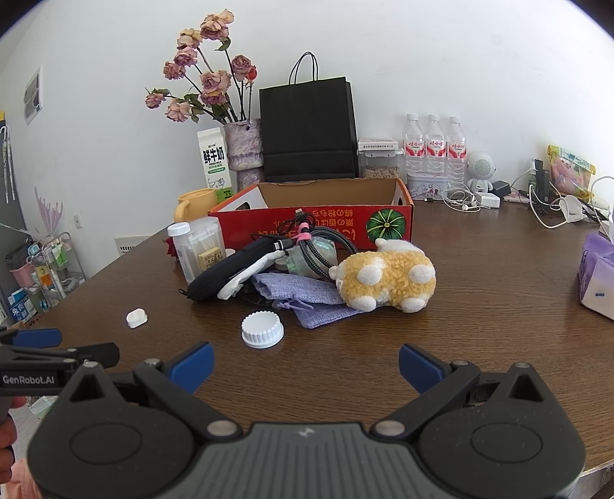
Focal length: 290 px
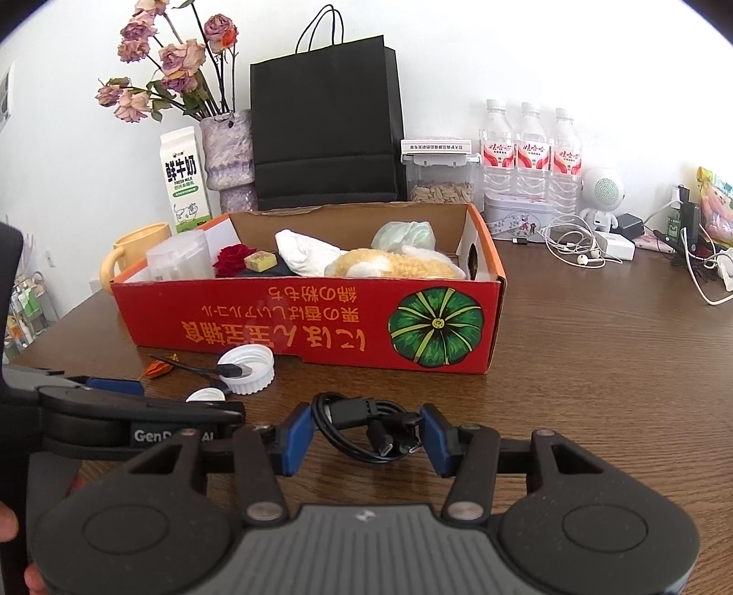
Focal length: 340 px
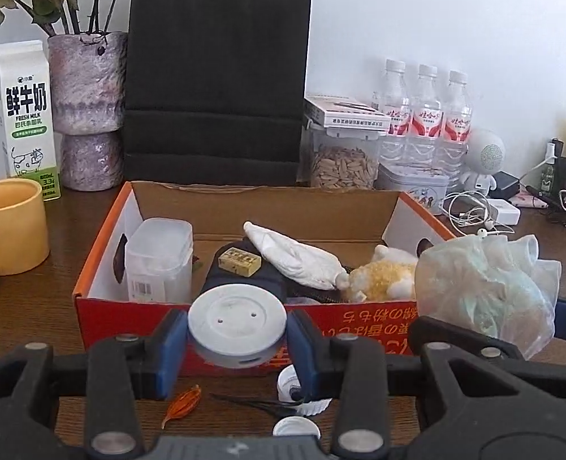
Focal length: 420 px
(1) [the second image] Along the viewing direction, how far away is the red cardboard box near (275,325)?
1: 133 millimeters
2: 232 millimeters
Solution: 2
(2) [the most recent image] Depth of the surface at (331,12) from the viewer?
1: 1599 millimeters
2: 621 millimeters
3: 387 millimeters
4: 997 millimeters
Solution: 2
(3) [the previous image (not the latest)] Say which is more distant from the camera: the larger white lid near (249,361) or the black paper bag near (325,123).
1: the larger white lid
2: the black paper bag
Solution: 2
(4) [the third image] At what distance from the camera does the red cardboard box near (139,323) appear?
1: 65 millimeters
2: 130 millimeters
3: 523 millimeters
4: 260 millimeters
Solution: 4
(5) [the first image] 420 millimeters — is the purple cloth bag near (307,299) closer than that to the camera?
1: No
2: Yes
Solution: 2
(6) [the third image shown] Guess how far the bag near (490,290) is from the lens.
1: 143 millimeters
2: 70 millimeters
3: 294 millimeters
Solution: 1
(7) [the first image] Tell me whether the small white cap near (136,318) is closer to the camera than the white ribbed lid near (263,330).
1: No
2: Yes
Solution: 1
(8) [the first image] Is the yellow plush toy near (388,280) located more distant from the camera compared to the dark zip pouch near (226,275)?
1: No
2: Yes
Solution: 1
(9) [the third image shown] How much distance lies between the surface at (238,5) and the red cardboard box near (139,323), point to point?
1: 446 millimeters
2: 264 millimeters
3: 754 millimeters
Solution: 1
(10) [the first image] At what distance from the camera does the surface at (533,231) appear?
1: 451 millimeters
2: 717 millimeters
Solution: 1
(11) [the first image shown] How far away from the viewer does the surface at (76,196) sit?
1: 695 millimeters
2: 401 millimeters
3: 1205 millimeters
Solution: 3
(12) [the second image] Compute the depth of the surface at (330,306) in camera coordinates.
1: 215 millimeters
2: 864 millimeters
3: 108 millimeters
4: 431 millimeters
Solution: 1
